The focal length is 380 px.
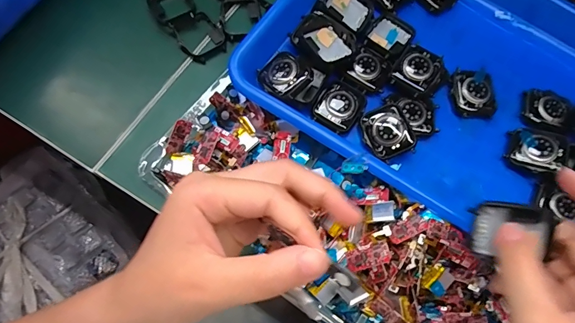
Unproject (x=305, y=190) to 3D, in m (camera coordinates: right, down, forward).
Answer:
(0.009, 0.015, 0.197)

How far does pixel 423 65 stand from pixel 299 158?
128mm

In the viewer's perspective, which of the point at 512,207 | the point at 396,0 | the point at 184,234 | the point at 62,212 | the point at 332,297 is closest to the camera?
the point at 184,234

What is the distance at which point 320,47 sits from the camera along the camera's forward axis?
31.2cm

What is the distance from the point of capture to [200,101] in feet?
1.043

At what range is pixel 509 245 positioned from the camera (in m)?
0.208

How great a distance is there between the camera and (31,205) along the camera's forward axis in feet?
2.884

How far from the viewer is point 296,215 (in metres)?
0.176

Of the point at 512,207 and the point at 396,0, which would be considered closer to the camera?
the point at 512,207

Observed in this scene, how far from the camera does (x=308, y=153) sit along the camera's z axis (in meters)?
0.314

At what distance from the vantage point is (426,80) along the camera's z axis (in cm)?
31.0

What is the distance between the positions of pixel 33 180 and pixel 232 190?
0.917 meters

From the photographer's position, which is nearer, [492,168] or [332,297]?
[332,297]

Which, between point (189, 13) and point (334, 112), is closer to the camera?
point (334, 112)

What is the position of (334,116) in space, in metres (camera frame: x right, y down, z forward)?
(0.039, -0.037, 0.308)

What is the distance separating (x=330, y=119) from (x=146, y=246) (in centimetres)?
17.3

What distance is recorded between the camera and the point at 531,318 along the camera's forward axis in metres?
0.185

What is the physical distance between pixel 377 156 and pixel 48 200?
85.2cm

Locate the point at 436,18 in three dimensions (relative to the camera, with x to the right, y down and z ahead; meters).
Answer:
(0.140, -0.135, 0.352)

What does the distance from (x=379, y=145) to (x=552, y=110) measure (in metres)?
0.156

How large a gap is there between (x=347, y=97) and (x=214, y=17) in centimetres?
15.1

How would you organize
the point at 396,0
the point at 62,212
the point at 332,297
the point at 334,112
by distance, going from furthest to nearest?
the point at 62,212 → the point at 396,0 → the point at 334,112 → the point at 332,297

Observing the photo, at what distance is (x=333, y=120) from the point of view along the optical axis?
0.308 meters
